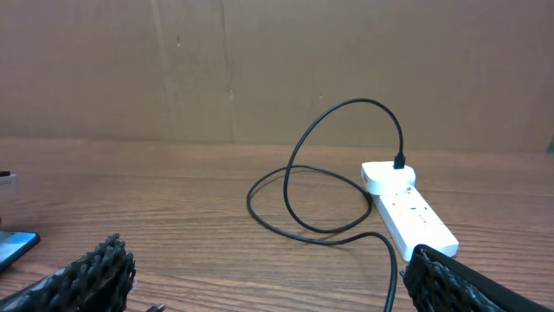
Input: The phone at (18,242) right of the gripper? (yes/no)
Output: no
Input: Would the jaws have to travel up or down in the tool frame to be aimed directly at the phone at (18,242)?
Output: down
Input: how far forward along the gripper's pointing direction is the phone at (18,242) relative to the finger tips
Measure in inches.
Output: 7.9 inches
